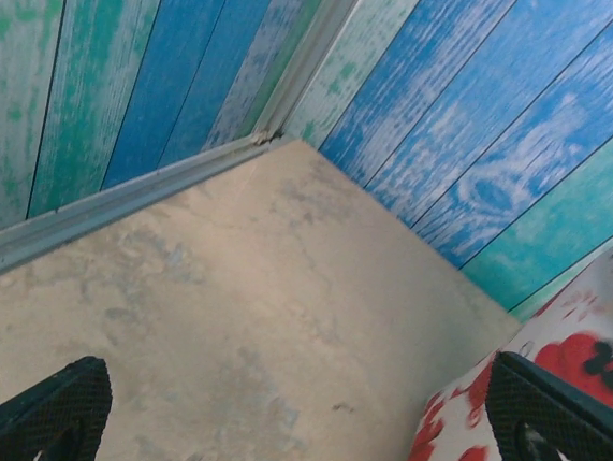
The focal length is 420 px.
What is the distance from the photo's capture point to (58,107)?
1.019 ft

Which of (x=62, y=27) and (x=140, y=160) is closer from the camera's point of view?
(x=62, y=27)

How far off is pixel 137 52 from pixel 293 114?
0.350 m

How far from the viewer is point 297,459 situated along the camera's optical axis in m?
0.311

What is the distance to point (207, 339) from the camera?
34.0cm

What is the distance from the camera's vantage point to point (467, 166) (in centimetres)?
58.5

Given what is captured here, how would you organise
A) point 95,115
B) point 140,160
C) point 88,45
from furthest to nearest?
point 140,160 > point 95,115 > point 88,45

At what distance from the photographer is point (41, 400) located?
0.238 ft

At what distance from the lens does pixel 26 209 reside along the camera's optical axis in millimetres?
359

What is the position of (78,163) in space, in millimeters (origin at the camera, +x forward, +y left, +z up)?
(374, 207, 61)

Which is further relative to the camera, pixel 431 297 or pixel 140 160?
pixel 431 297

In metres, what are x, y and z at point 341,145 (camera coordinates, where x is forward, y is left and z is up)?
(0.652, -0.054, 0.131)

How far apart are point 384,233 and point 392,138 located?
0.466ft

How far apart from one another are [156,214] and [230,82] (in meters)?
0.194

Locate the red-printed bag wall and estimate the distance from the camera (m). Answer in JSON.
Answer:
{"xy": [575, 358], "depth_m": 0.230}

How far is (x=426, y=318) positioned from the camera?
0.508m

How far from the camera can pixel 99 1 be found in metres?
0.275

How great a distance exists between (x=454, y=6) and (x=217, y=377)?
1.658 ft
